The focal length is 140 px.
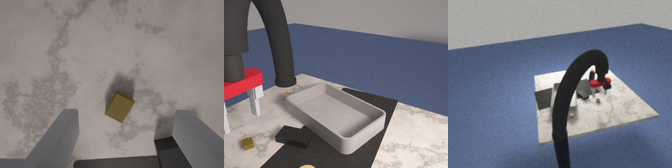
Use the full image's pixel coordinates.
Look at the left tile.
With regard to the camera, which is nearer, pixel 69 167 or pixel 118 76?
pixel 118 76

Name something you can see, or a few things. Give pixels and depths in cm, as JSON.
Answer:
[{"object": "block", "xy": [119, 106], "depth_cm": 16.3}]

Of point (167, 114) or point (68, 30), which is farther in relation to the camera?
point (167, 114)

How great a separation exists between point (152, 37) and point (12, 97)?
0.600 feet

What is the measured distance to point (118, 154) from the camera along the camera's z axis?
19.4 centimetres

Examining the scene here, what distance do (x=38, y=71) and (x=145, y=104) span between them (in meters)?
0.135

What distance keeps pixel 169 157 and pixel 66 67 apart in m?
0.161

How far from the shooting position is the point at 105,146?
19.1 cm

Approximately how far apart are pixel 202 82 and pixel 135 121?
0.092 m

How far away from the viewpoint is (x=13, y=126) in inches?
7.32

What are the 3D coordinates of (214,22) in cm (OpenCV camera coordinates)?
(11.0, -6.7, 15.2)

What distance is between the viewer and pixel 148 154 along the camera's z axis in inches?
7.61

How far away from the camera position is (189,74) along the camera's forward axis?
0.546ft

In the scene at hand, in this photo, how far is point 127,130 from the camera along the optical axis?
0.185m

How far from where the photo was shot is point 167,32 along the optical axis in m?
0.156

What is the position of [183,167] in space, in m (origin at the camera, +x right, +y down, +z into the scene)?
(0.086, 0.101, 0.172)

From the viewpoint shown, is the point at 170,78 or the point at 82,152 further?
the point at 82,152

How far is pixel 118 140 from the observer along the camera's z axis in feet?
0.619
